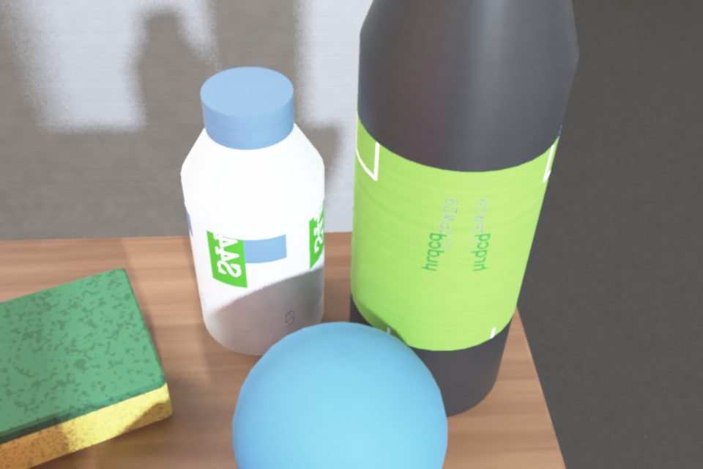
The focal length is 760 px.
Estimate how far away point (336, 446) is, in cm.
20.5
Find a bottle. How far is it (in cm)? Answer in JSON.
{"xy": [255, 212], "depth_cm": 25.1}
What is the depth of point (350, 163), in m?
0.728
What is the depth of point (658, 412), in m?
1.381
